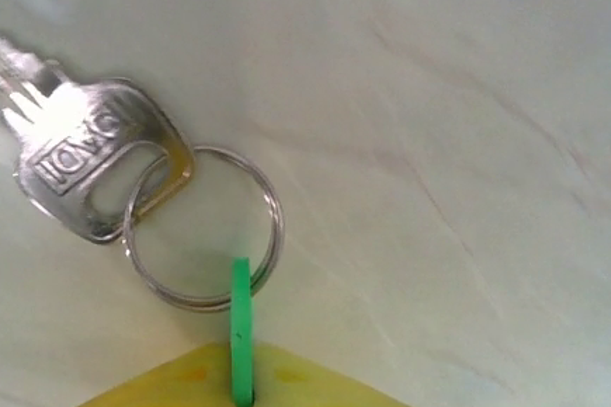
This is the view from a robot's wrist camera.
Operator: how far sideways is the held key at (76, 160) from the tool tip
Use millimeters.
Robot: Left: 24 mm
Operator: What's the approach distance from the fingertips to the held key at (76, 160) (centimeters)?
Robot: 0.6 cm
